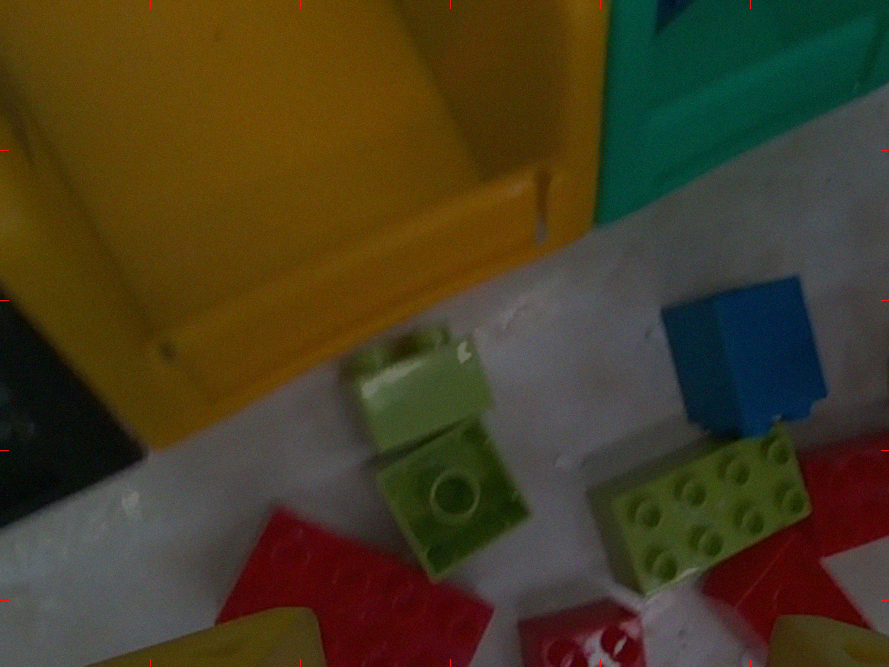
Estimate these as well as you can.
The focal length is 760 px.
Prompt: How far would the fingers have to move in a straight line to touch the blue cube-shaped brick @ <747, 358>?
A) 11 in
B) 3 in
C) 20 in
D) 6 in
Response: D) 6 in

